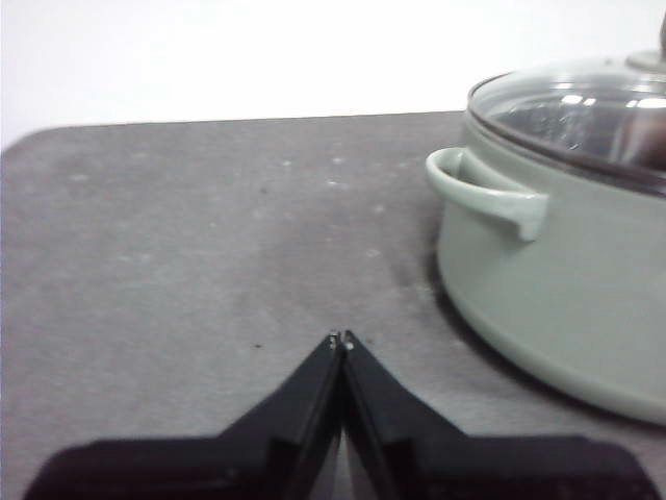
Camera view: the pot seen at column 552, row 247 left or right of the gripper? Answer in a sentence.
The pot is positioned to the gripper's right.
After going 200 millimetres forward, am I still short of the pot?
no
